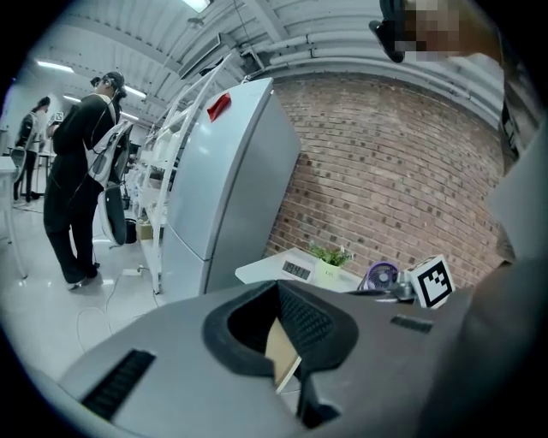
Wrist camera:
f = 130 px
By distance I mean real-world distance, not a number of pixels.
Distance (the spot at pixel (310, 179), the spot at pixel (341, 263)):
0.611 meters
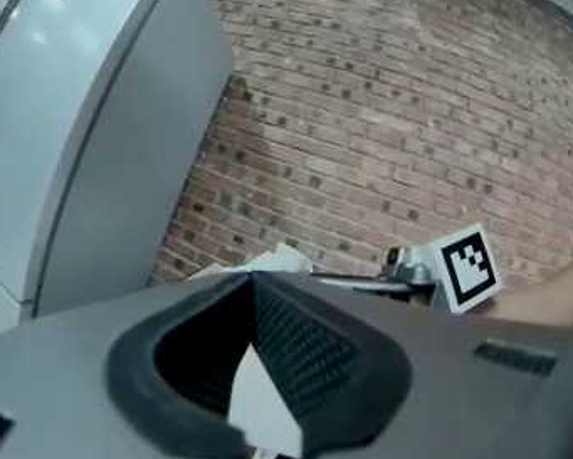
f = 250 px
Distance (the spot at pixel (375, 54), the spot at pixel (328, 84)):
0.240 meters
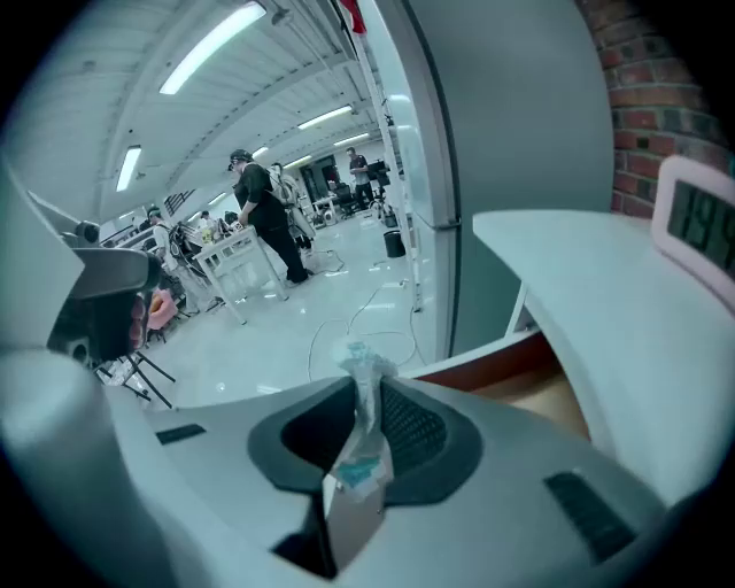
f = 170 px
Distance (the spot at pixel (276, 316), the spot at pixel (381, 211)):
2.744 meters
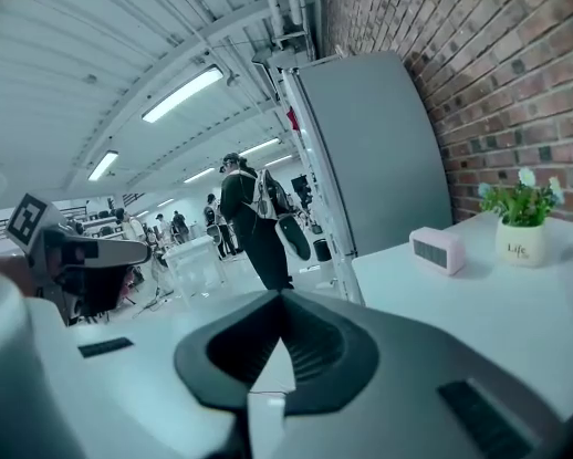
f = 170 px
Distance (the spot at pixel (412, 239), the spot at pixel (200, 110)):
3.317 meters
